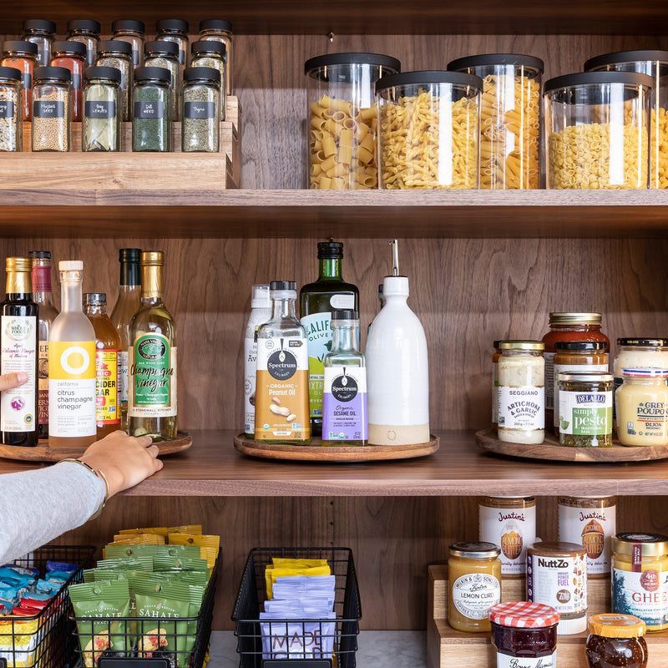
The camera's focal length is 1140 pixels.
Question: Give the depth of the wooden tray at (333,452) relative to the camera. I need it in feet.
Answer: 5.0 ft

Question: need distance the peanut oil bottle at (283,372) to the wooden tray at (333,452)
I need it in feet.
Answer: 0.4 ft

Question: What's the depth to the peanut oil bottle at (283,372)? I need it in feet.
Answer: 5.1 ft

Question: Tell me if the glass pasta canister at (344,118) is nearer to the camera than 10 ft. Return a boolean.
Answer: true

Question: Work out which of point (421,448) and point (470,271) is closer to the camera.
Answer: point (421,448)

